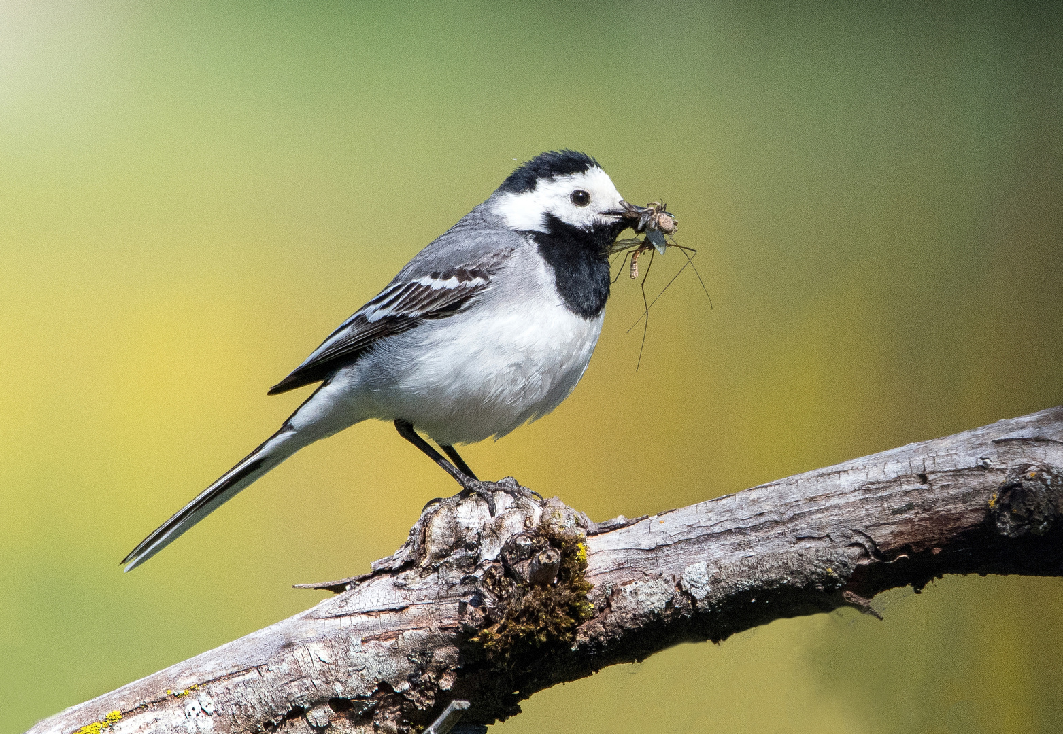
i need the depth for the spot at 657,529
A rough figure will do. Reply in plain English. Roughly 21cm from the viewpoint.
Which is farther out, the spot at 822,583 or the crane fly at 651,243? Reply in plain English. The crane fly at 651,243.
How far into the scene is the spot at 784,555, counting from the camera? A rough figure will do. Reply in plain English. It's about 20cm away.
